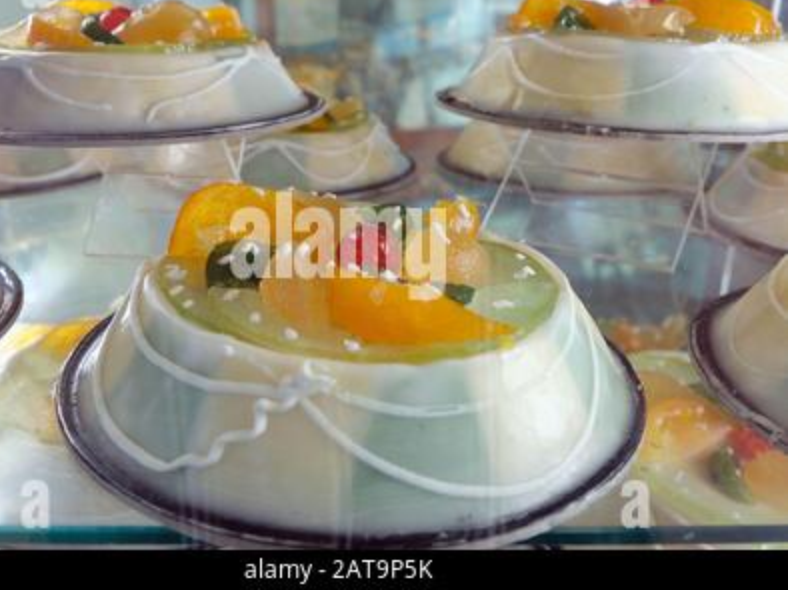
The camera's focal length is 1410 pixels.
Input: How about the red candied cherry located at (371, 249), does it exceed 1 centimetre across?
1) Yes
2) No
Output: 1
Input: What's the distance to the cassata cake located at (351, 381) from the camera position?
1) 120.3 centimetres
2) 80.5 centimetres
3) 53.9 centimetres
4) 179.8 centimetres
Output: 3
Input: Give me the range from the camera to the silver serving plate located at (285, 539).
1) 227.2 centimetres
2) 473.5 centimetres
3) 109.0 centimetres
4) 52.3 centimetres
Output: 4
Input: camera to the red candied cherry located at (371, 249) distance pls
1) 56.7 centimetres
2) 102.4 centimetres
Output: 1
